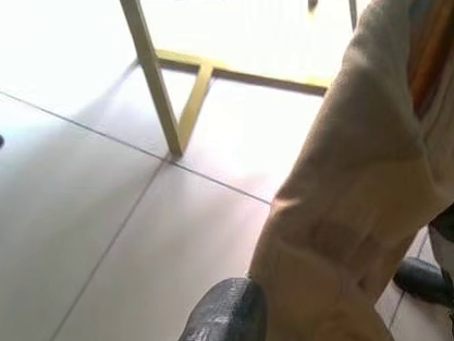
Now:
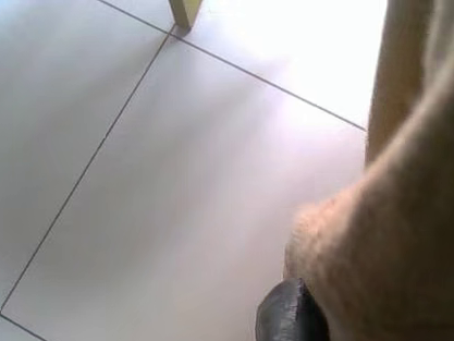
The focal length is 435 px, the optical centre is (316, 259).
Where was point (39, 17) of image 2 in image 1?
[52, 153]
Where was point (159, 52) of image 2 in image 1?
[155, 176]
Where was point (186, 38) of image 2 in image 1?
[179, 163]
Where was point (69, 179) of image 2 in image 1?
[74, 287]
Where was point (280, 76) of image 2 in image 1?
[260, 188]
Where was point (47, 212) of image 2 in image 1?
[54, 319]
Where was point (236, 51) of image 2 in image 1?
[221, 173]
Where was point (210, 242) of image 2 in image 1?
hidden
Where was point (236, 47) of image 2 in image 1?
[221, 169]
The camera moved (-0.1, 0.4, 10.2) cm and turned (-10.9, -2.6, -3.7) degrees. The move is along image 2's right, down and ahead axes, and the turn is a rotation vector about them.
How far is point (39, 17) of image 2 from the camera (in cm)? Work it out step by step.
Match in image 1: (52, 153)
Lens distortion: small
With the camera's turn undone = (52, 153) rotated by (10.9, 2.6, 3.7) degrees = (71, 47)
Parallax in x = 71 - 39 = 32 px
Pixels from centre = 71 - 316 = -245 px
Depth = (focal length × move right - pixels from centre × move ahead) / parallax = (435 × (-0.1) - (-245) × 10.2) / 32 = (-43.5 - (-2499)) / 32 = 2455.5 / 32 = 76.7 cm
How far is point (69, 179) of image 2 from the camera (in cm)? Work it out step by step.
Match in image 1: (74, 287)
Lens distortion: small
With the camera's turn undone = (74, 287) rotated by (10.9, 2.6, 3.7) degrees = (99, 189)
Parallax in x = 99 - 69 = 30 px
Pixels from centre = 99 - 316 = -217 px
Depth = (focal length × move right - pixels from centre × move ahead) / parallax = (435 × (-0.1) - (-217) × 10.2) / 30 = (-43.5 - (-2213.4)) / 30 = 2169.9 / 30 = 72.3 cm
